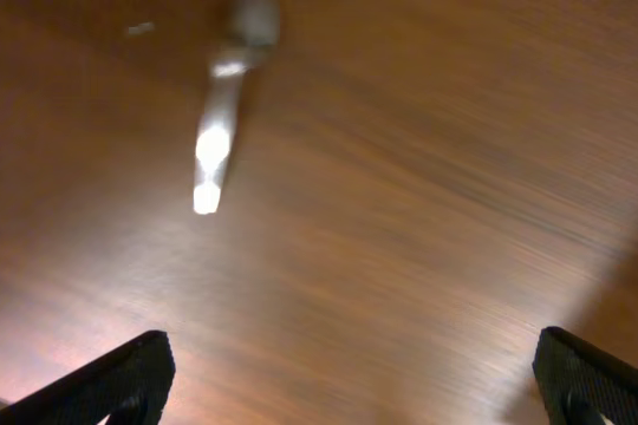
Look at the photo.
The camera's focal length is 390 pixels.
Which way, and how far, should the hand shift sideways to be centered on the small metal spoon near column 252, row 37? Left 2.3 in.
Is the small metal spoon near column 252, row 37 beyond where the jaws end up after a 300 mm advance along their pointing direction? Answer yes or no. No.
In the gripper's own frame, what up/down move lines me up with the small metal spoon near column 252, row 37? Up 2.6 in.
